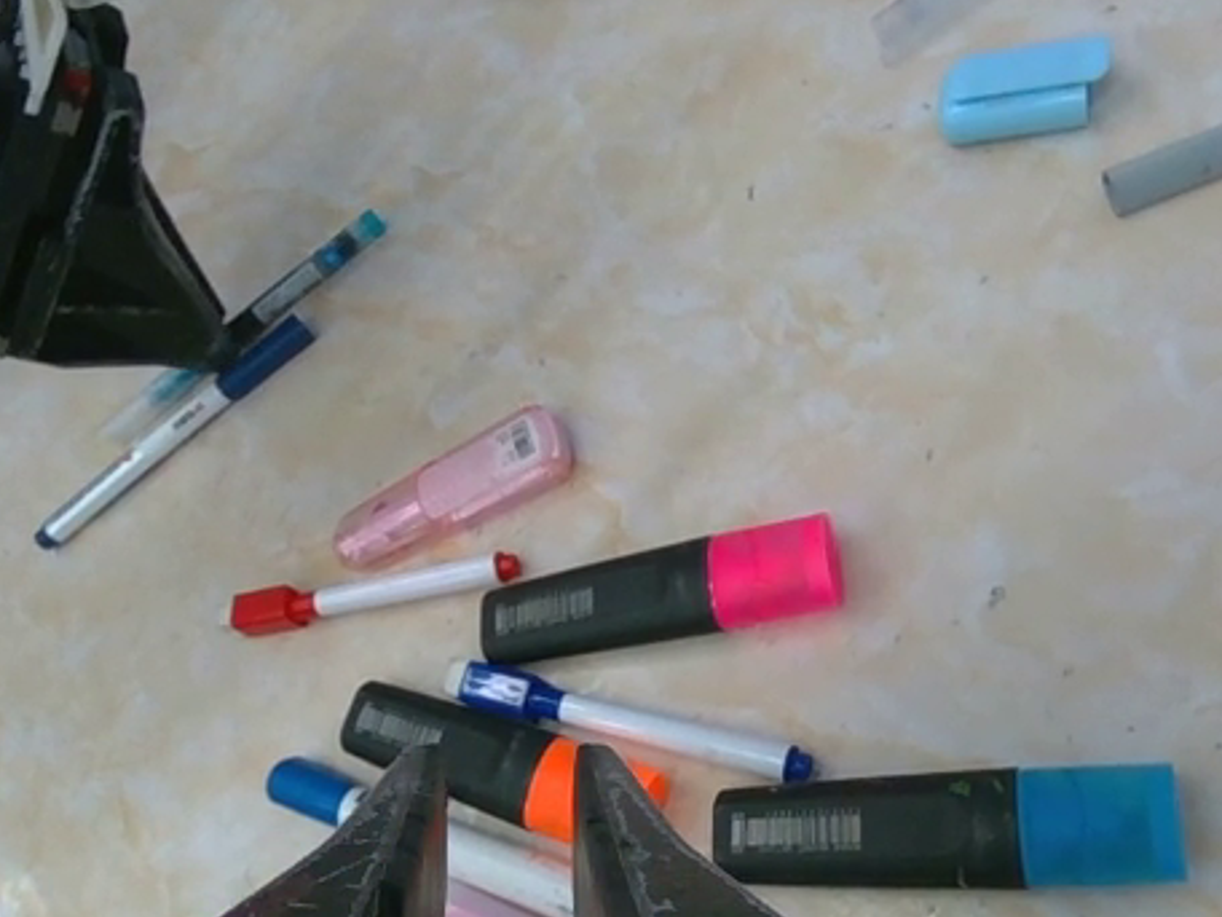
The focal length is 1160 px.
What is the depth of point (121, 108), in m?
0.337
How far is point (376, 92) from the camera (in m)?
0.469
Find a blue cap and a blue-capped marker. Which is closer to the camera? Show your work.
Blue cap: at (1097, 813), depth ≈ 25.0 cm
Blue-capped marker: at (497, 687), depth ≈ 33.4 cm
Depths: 25.0 < 33.4
Closer to the camera: blue cap
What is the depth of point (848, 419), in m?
0.326
